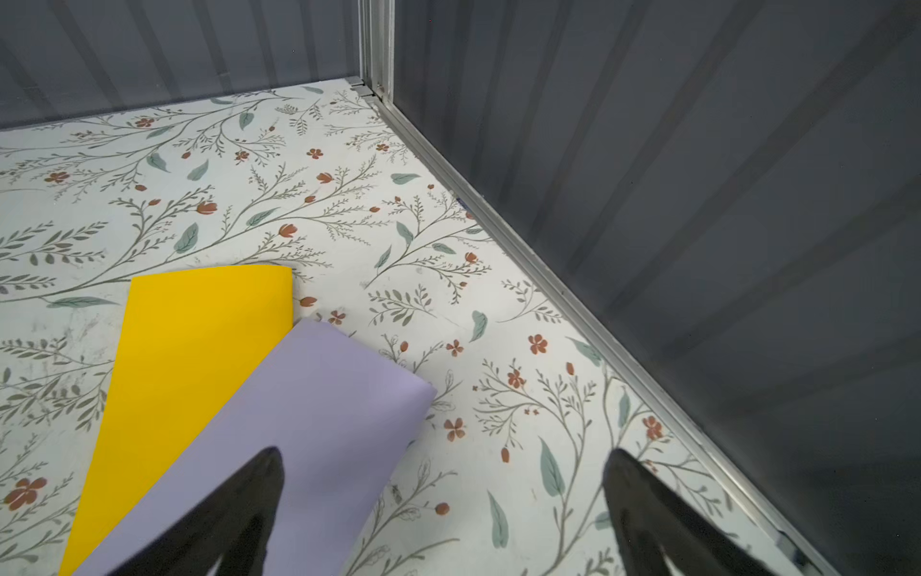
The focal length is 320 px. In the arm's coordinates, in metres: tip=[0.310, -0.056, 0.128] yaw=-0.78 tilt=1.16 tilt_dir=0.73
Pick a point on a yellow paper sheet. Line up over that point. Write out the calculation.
Yellow paper sheet: at (190, 349)
Where the gripper would land: (417, 516)
Error right in the picture ≈ -0.154 m
Error up in the picture ≈ 0.079 m
Picture right, in the arm's axes = (cos(yaw), sin(yaw)) = (cos(-0.78), sin(-0.78)) = (0.711, -0.703)
Picture up, in the arm's axes = (-sin(yaw), cos(yaw)) = (0.703, 0.711)
Move = error right * picture right + error up * picture up = -0.154 * (0.711, -0.703) + 0.079 * (0.703, 0.711) = (-0.054, 0.164) m
Target = tip + move = (0.310, -0.056) + (-0.054, 0.164) = (0.256, 0.108) m
Distance to move = sqrt((-0.054)^2 + 0.164^2) = 0.173 m
Lined up before the move (within 0.02 m)? 0.173 >= 0.02, so no
